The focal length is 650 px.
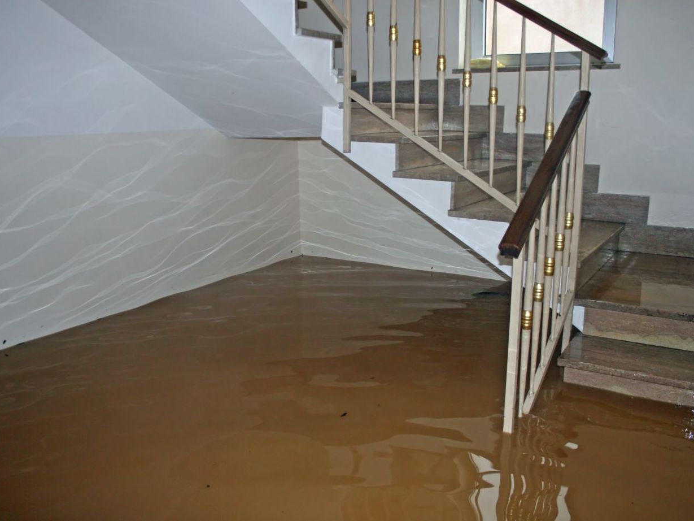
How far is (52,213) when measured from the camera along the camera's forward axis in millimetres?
3412

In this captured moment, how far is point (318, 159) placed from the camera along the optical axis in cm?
516

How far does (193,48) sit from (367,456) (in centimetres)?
210

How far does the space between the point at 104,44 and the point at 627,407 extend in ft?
10.1

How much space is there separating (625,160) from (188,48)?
8.34 ft

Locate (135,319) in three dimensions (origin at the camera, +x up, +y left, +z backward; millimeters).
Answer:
(-340, 1217, -3750)

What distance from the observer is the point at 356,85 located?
4.43m

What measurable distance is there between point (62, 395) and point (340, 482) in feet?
4.45

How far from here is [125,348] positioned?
3.29 m

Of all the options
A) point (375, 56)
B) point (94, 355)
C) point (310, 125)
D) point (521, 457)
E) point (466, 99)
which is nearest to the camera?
point (521, 457)

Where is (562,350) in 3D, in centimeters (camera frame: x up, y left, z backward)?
(-40, -96, -289)

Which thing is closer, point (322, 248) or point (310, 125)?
point (310, 125)

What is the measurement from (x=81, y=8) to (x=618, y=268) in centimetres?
295

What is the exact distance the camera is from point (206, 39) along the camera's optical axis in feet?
9.96

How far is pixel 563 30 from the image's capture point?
252cm

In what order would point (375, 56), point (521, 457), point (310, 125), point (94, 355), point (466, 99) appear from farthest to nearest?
point (375, 56) > point (310, 125) > point (94, 355) > point (466, 99) > point (521, 457)

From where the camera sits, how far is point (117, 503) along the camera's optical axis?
2.02m

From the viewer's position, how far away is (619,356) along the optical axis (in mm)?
2696

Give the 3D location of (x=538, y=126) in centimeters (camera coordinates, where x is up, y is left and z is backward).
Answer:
(85, -121, -410)

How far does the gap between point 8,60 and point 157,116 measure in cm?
96

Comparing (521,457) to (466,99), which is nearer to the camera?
(521,457)

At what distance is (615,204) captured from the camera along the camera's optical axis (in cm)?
385
